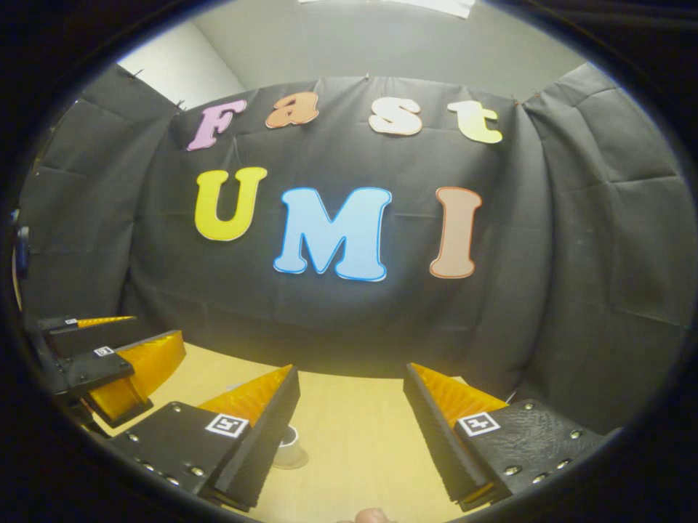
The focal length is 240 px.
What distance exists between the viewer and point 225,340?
0.728 metres

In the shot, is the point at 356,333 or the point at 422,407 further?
the point at 356,333

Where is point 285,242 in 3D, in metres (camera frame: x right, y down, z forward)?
(-0.203, -0.068, 0.724)

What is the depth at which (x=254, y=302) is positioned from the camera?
0.725 m

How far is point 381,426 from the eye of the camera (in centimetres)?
41.3

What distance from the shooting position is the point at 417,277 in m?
0.644

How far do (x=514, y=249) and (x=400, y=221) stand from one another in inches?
15.03

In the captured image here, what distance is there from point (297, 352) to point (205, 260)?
0.501 meters

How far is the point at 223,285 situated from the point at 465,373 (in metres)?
0.892

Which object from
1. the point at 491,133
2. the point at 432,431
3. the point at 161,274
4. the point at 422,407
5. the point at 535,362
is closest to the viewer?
the point at 432,431

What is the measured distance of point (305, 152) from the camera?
2.415 ft

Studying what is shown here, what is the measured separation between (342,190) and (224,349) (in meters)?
0.767

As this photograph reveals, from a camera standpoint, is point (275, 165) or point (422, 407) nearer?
point (422, 407)

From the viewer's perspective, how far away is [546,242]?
1.905 feet

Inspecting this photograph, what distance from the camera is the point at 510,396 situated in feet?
1.796

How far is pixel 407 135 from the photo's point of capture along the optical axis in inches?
27.41

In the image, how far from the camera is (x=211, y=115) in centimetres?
79.6

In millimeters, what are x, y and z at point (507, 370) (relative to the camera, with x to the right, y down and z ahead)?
(528, 409, 569)

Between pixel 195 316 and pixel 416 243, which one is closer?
pixel 416 243

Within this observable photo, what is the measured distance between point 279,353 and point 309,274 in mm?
324

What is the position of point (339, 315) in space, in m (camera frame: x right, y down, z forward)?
(-0.030, 0.184, 0.685)

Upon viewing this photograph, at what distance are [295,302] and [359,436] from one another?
478 mm

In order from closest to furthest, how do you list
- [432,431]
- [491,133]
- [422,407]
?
[432,431]
[422,407]
[491,133]
